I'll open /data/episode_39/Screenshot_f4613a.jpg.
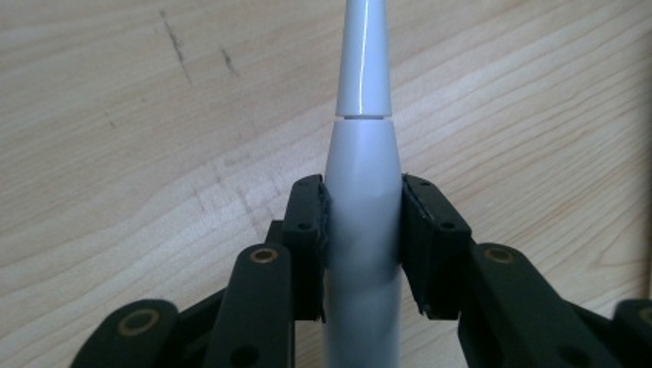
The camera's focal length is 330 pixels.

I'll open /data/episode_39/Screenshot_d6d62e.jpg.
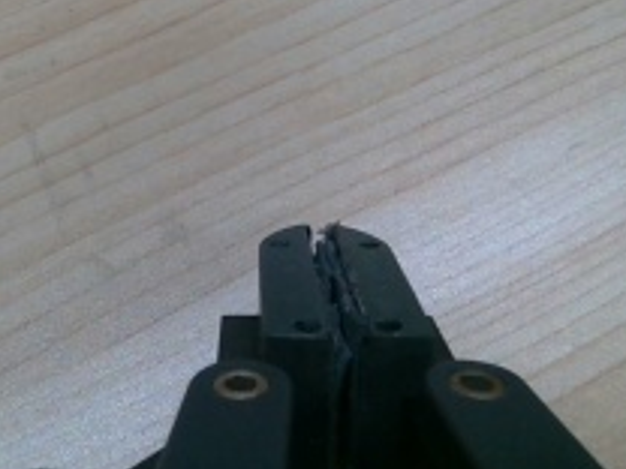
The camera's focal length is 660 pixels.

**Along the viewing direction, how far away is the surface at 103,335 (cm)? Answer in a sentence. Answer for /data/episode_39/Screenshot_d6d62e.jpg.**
That's 12.4 cm.

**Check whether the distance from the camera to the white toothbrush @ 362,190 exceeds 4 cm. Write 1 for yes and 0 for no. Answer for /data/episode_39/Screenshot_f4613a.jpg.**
1

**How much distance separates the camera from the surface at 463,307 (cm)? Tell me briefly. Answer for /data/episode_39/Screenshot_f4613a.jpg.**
Looks like 7.4 cm.

